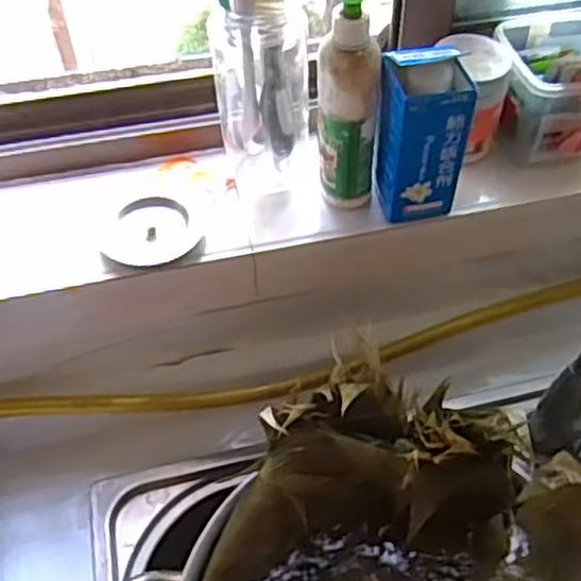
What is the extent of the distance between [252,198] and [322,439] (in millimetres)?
209

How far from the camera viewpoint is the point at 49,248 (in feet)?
1.945

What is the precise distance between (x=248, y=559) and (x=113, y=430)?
20.1cm

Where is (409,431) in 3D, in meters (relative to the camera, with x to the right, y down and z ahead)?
(0.092, 0.109, 0.575)

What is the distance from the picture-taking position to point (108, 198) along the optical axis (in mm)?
607

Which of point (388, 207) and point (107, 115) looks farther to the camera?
point (107, 115)

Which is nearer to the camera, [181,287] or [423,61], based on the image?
[423,61]

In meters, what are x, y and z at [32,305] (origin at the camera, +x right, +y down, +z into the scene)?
(-0.260, 0.014, 0.768)

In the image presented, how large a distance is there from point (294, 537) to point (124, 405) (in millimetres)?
178

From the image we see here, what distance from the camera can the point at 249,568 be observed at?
1.864 feet

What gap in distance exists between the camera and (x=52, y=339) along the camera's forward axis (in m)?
0.775

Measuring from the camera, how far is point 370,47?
517mm

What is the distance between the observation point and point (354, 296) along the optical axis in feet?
2.263

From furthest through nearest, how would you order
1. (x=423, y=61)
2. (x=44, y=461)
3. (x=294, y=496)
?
(x=44, y=461), (x=294, y=496), (x=423, y=61)

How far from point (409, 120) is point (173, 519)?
15.17 inches

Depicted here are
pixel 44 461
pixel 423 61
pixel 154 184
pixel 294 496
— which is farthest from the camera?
pixel 44 461

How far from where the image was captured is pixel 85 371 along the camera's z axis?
654 millimetres

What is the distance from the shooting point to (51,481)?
2.260ft

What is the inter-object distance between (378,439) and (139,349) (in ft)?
0.754

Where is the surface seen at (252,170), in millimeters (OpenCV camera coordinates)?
(-33, -104, 639)

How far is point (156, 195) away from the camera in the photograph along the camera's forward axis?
0.603 meters

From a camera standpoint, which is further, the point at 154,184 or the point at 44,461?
the point at 44,461
